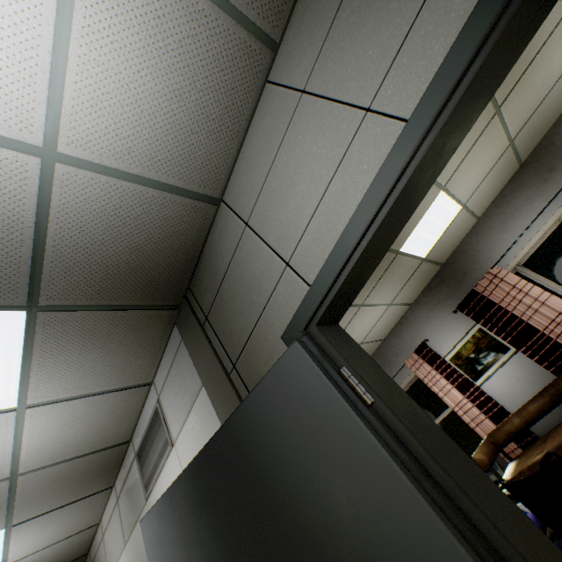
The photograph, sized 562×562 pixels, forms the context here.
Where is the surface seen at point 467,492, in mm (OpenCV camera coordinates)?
(609, 689, 917)

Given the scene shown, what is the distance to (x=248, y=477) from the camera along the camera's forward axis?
4.23 feet

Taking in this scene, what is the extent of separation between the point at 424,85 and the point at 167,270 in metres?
1.94

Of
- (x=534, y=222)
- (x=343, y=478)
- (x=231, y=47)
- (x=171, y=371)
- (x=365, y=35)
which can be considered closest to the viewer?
(x=343, y=478)

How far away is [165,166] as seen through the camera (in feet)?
5.71

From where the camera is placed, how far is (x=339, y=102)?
136 cm

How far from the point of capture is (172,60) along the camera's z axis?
1459 mm

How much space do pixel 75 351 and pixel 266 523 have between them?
188 centimetres

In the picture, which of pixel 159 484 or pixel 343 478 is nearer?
pixel 343 478

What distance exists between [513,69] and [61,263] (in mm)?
4686

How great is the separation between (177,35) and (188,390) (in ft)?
7.70

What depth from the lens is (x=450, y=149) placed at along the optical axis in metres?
1.13

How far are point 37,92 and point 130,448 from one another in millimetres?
3550

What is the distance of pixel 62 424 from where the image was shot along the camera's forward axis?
2541 millimetres

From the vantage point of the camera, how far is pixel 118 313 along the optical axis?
2.18 meters

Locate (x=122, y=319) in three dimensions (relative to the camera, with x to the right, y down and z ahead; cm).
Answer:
(-126, 30, 223)

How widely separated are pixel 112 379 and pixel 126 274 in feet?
3.81

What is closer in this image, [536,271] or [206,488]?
[206,488]

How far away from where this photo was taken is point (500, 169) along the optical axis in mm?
4402

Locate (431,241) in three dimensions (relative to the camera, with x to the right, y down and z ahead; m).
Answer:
(2.46, -0.64, 4.60)

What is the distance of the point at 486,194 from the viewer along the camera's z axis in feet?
15.3

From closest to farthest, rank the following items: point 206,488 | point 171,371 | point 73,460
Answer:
1. point 206,488
2. point 171,371
3. point 73,460

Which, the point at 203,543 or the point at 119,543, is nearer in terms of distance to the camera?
the point at 203,543
